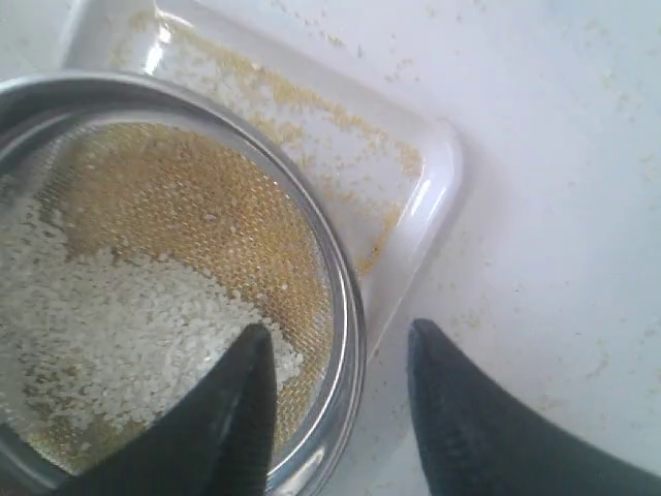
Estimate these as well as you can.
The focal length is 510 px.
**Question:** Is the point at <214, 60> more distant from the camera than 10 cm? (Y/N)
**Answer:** Y

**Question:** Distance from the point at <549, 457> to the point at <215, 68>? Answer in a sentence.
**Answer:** The real-world distance between the point at <215, 68> and the point at <549, 457> is approximately 21.2 cm.

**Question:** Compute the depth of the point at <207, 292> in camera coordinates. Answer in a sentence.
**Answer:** As far as I can tell, the point at <207, 292> is 23.4 cm from the camera.

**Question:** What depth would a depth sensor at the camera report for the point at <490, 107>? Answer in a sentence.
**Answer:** From the lens, the point at <490, 107> is about 22.6 cm away.

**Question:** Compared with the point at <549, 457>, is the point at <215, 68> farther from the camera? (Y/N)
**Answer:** Y

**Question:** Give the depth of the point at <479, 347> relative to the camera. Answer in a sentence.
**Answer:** The range from the camera to the point at <479, 347> is 24.1 cm.

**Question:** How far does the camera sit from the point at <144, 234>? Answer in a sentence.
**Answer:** From the viewpoint of this photo, the point at <144, 234> is 23.3 cm away.

